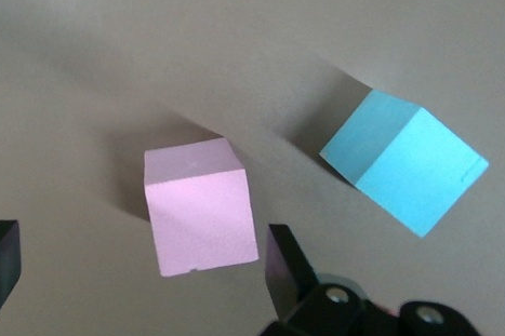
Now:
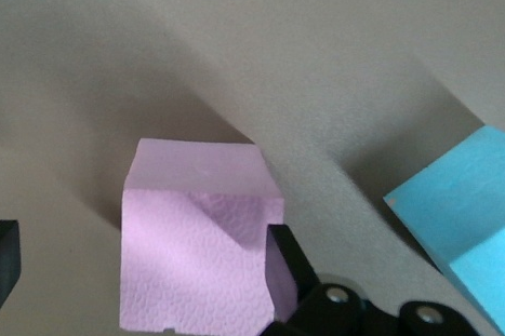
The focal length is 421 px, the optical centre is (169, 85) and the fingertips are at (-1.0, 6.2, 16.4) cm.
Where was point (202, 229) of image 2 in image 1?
[200, 201]
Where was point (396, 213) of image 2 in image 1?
[328, 162]
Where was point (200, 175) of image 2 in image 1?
[191, 167]
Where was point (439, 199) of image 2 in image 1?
[349, 145]
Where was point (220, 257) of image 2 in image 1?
[214, 215]
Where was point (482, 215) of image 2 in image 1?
[371, 149]
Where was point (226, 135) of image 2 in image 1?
[202, 135]
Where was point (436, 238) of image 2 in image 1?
[349, 170]
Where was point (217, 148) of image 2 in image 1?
[198, 146]
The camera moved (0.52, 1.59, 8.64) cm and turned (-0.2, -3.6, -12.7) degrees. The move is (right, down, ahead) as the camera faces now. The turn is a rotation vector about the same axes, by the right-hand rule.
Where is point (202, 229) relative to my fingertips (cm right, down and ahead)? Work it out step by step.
Match in image 1: (200, 201)
Lens distortion: small, but the shift is too small to rely on once the turn is undone
Estimated depth ≈ 15.2 cm
Right of the camera = (x − centre x) × depth / focal length = (202 − 169) × 15.2 / 421 = 1.2 cm
Down from the camera = (y − centre y) × depth / focal length = (229 − 85) × 15.2 / 421 = 5.2 cm
From the fingertips = (right, down, depth) − fingertips = (1.2, 5.2, 15.2) − (-1.0, 6.2, 16.4) = (2.2, -1.0, -1.2) cm
Would closing now pinch that exact spot? maybe
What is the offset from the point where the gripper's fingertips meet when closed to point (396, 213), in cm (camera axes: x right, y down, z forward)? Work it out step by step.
Match in image 1: (328, 162)
Lens distortion: small
Without the rotation = (328, 162) rotated by (0.2, 3.6, 12.7) degrees = (337, 199)
Disparity in x = 337 − 396 = -59 px
Pixels from centre = 337 − 169 = 168 px
Depth = (focal length × move right − pixels from centre × move ahead) / disparity = (421 × 0.52 − 168 × 8.64) / (-59) = (218.92 − 1451.52) / (-59) = -1232.6 / (-59) = 20.9 cm
Right of the camera = (x − centre x) × depth / focal length = (396 − 169) × 20.9 / 421 = 11.3 cm
Down from the camera = (y − centre y) × depth / focal length = (213 − 85) × 20.9 / 421 = 6.4 cm
From the fingertips = (right, down, depth) − fingertips = (11.3, 6.4, 20.9) − (-1.0, 6.2, 16.4) = (12.3, 0.2, 4.5) cm
Would closing now pinch that exact spot? no
